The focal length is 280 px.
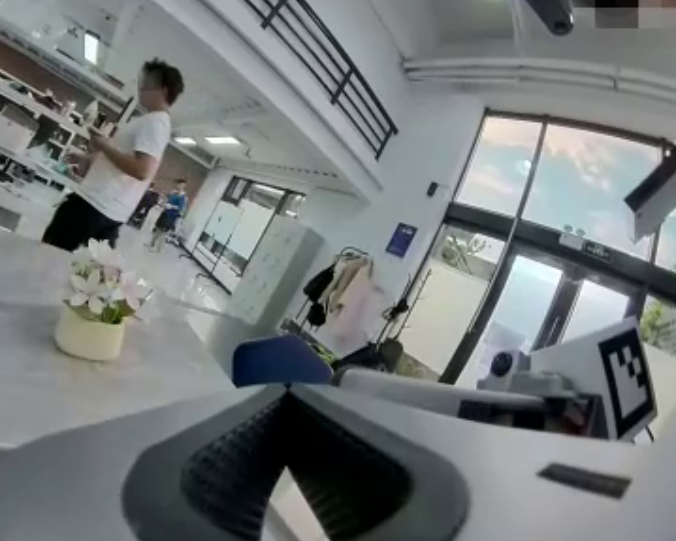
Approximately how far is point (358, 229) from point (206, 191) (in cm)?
332.6

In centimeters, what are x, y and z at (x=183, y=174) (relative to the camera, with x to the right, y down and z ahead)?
(-296.1, -186.9, 479.1)

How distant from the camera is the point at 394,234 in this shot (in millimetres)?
3895

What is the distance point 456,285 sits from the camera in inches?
136.54

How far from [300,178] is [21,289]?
4.999m

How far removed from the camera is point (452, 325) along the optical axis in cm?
333.9

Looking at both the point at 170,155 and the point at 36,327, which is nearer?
the point at 36,327

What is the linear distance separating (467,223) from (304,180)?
9.457 ft

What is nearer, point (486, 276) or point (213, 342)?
point (213, 342)

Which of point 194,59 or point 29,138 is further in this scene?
point 194,59

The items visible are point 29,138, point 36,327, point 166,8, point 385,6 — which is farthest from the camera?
point 385,6

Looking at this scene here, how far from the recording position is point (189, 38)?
1917mm

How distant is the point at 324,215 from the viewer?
4647mm

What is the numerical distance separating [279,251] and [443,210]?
8.054 feet

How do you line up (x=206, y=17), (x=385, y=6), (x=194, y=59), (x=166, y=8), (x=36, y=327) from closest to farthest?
(x=36, y=327), (x=166, y=8), (x=206, y=17), (x=194, y=59), (x=385, y=6)

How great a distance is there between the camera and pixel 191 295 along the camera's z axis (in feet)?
12.596

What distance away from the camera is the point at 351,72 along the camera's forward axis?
3.385 m

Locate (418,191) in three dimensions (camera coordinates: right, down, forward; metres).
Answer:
(1.156, -1.093, 3.919)

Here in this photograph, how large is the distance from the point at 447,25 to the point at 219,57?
3.773 meters

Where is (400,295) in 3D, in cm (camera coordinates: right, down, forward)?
(77.0, 30.5, 355.8)

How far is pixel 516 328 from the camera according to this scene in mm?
3142

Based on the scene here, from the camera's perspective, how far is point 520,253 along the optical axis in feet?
10.871

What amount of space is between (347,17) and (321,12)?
49.2 cm
